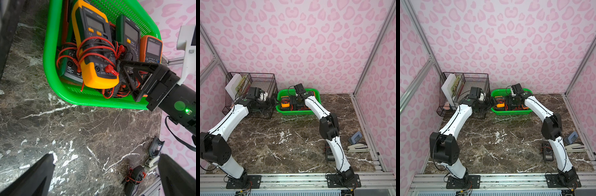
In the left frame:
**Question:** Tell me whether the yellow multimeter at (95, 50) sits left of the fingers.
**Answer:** Yes.

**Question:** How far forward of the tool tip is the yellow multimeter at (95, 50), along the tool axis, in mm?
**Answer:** Approximately 119mm.

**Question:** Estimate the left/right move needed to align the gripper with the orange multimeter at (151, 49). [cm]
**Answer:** Right by 14cm.

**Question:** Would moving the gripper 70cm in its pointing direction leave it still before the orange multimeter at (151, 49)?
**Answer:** No.

